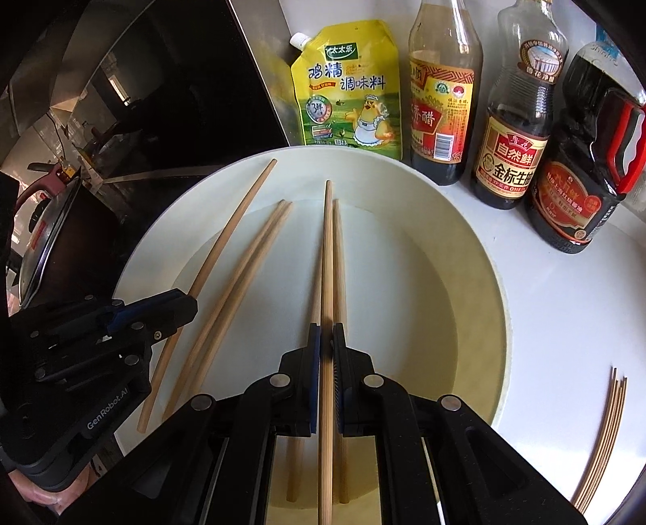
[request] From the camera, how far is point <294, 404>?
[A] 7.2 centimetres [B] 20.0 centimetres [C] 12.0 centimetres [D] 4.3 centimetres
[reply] [A]
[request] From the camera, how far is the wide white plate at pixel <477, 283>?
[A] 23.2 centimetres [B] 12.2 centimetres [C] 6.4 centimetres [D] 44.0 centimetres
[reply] [B]
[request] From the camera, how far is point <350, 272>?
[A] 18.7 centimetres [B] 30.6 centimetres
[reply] [A]
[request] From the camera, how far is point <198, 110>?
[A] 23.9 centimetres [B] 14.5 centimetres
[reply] [A]
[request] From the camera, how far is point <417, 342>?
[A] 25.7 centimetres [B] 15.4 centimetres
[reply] [B]
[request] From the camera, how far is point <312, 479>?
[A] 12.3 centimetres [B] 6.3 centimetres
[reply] [A]
